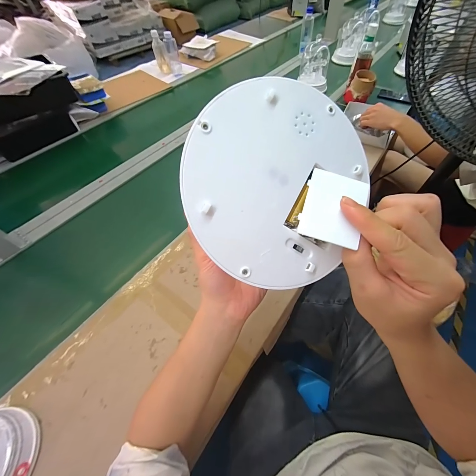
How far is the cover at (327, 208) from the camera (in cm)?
17.5
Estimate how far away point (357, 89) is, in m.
0.94
